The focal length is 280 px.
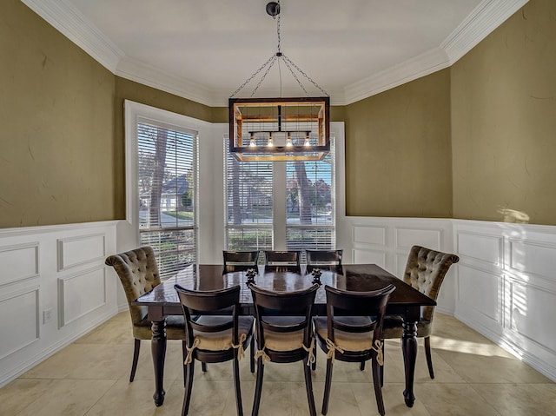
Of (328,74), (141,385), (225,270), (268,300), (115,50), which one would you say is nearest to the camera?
(268,300)

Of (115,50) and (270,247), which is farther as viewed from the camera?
(270,247)

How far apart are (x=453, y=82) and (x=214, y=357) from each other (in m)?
3.85

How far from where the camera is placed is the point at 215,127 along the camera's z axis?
4.55m

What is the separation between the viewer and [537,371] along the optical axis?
7.53 feet

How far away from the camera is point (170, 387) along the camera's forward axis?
7.01ft

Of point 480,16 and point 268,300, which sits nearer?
point 268,300

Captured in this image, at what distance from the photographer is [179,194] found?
165 inches

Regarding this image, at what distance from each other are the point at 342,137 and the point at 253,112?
4.97ft

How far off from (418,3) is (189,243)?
3966 millimetres

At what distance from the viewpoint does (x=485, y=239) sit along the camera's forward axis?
292 centimetres

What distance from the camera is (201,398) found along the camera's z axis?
201 cm

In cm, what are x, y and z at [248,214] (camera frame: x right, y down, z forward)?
(-48, 11, 457)

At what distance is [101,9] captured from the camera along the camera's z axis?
2693mm

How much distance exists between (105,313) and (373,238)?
3.58 metres

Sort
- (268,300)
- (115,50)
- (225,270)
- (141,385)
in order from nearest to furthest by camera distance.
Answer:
(268,300) < (141,385) < (225,270) < (115,50)

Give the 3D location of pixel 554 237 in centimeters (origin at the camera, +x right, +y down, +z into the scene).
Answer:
(211, 23, 217)

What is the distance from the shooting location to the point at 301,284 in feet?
7.27

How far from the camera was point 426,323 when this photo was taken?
2123mm

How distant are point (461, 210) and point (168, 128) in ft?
13.0

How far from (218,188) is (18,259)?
262cm

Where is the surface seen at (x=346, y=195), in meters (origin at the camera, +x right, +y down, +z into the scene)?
(1.07, -0.19, 4.48)

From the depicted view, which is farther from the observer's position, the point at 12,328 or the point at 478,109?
the point at 478,109
